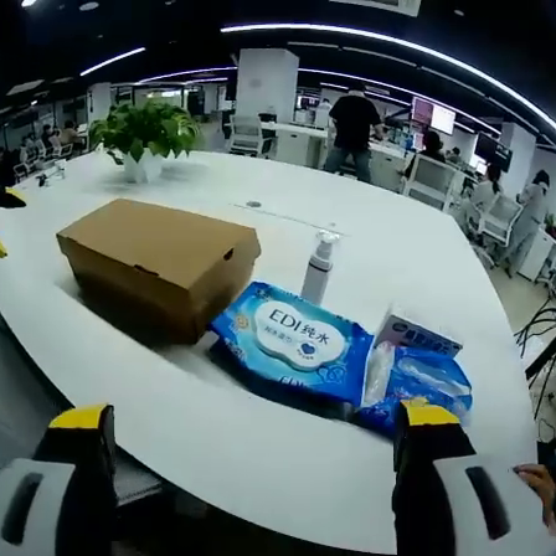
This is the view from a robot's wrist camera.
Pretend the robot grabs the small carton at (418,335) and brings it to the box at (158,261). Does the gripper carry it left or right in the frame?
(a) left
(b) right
(a)

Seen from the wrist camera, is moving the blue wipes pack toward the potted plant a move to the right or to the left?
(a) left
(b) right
(a)

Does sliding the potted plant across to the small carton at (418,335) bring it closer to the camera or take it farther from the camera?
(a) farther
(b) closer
(b)

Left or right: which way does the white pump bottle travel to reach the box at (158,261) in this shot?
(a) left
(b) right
(a)

